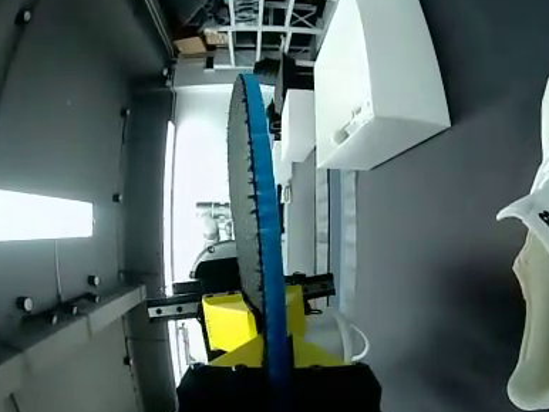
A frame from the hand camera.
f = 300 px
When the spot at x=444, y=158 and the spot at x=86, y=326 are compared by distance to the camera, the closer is the spot at x=444, y=158.
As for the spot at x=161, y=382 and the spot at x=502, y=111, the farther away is the spot at x=161, y=382.
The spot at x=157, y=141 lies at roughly 15.7 ft from the camera.
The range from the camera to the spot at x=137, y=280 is 15.3 ft.
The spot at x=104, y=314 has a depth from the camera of 10.4 ft.
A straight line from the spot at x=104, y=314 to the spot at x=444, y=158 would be 12.9 ft long.
